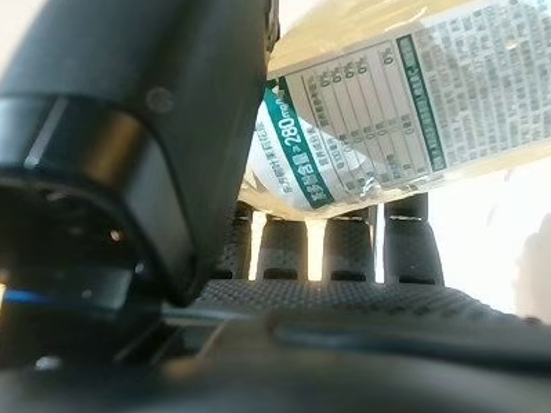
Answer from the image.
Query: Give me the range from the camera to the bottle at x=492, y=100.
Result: 8.8 centimetres
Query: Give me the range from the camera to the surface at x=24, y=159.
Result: 4.8 centimetres
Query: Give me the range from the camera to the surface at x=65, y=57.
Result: 5.3 centimetres
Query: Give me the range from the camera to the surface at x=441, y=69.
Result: 8.5 centimetres
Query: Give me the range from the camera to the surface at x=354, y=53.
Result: 8.5 centimetres
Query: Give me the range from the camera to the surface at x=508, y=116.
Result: 9.0 centimetres
